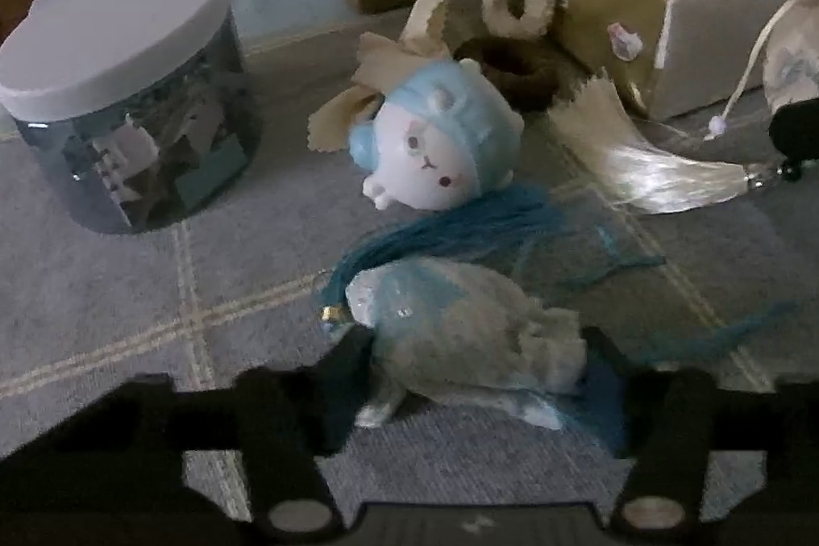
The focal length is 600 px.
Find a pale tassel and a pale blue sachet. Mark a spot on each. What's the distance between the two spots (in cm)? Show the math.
Pale tassel: at (654, 162), depth ≈ 20.6 cm
Pale blue sachet: at (459, 332), depth ≈ 13.9 cm
Offset across the image ≈ 8.0 cm
Depth offset = 20.6 - 13.9 = 6.7 cm
Straight-line distance = √(offset across the image² + depth offset²) = √(8.0² + 6.7²) = 10.4 cm
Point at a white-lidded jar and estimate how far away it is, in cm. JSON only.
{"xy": [130, 99], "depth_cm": 16.7}
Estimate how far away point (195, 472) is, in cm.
13.8
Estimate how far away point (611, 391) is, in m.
0.112
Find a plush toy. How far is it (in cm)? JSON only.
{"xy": [435, 152], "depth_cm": 18.0}
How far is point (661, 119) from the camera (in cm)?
23.7
